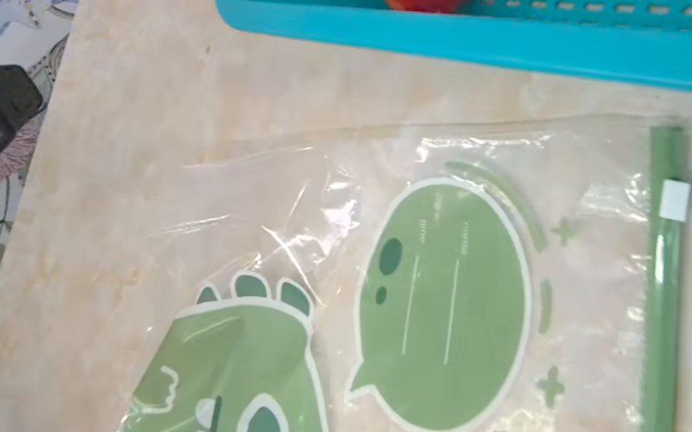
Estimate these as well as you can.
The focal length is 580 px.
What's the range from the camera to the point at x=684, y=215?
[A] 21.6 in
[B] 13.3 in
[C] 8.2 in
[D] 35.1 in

[C]

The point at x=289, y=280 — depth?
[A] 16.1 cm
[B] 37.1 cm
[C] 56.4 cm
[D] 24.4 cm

[B]

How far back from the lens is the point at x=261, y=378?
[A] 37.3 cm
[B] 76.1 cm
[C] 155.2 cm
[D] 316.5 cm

[A]

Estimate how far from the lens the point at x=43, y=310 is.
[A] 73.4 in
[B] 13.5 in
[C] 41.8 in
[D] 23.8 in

[D]

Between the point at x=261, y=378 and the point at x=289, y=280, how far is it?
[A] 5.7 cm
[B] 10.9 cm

[A]

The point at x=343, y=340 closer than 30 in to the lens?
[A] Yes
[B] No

[A]

